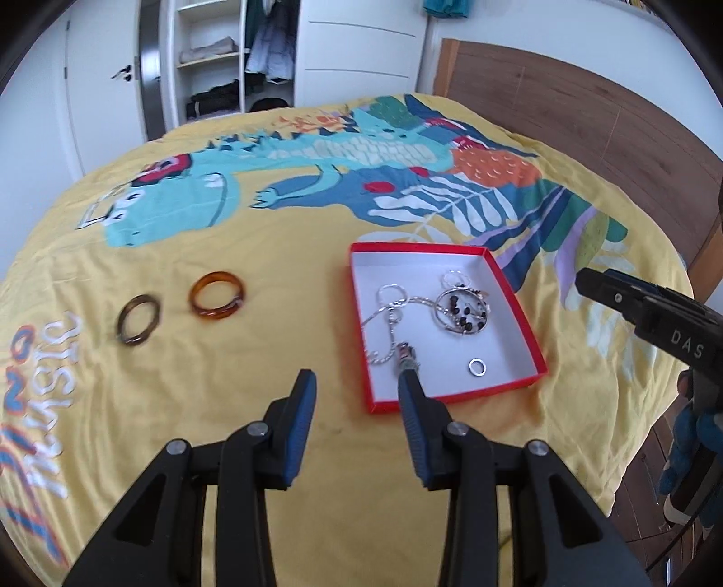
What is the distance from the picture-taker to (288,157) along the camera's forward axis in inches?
23.20

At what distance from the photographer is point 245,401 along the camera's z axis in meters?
0.241

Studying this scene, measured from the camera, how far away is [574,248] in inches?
16.08

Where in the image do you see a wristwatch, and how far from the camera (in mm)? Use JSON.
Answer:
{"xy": [407, 357], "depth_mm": 284}

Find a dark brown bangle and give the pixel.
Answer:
[139, 319]

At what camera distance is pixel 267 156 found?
59.9cm

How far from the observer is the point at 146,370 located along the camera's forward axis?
0.243m

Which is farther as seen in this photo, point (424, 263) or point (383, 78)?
point (383, 78)

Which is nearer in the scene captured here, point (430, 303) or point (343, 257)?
point (430, 303)

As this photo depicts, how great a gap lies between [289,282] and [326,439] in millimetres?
197

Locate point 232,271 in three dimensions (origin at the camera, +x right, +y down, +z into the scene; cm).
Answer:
(-16.9, -4.5, 34.7)

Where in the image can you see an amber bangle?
(218, 296)

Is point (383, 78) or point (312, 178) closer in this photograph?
point (312, 178)

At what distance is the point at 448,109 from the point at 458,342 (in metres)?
0.941

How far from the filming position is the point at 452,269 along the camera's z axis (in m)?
0.383

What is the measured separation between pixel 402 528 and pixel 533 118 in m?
1.249

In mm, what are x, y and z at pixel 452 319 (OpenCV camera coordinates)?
(117, 19, 330)

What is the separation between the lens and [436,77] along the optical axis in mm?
1091

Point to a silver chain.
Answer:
(392,317)

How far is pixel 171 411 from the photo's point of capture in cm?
22.0

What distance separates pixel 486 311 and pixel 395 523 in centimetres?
26.9

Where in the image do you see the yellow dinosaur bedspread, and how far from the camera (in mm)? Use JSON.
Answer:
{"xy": [271, 235], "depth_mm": 395}
